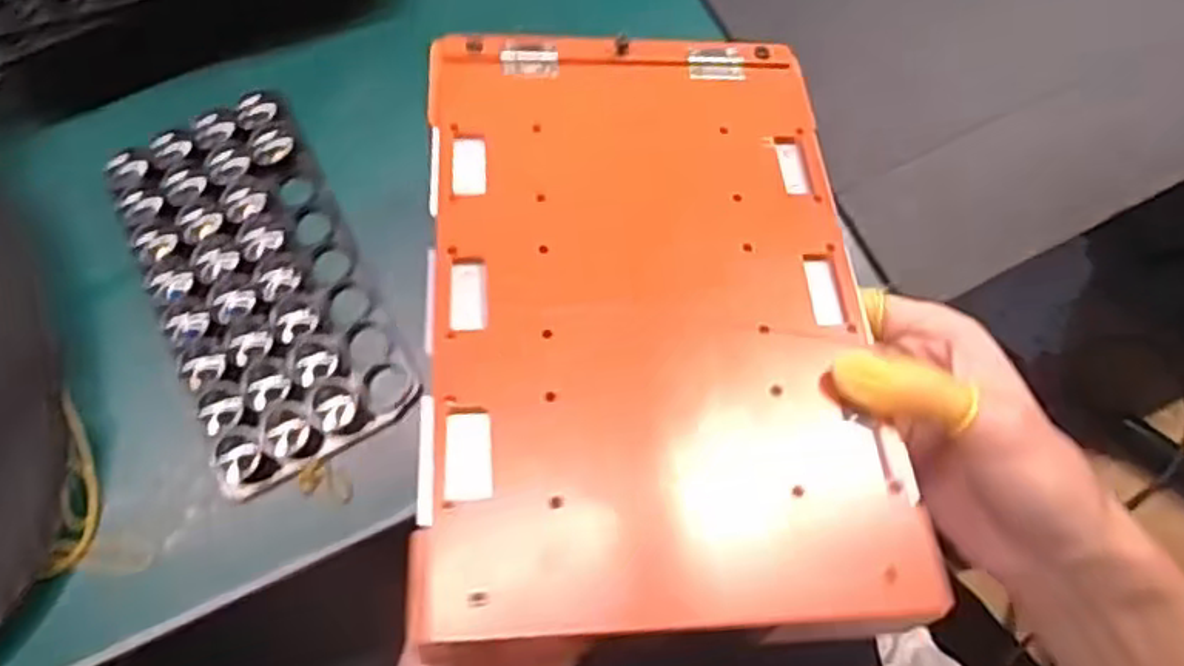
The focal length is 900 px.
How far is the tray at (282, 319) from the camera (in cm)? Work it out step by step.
Endpoints: (178, 125), (330, 458)
Real span: about 18.1 cm
Span in pixels = sqrt((330 - 178)^2 + (458 - 125)^2) = 366 px
Distance = focal length * real span / span in pixels = 900 * 18.1 / 366 = 44.5 cm
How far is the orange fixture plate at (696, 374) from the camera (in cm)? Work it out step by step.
Endpoints: (653, 38), (653, 635)
Real span: about 22.5 cm
Span in pixels = 635 - 38 = 597 px
Distance = focal length * real span / span in pixels = 900 * 22.5 / 597 = 33.9 cm
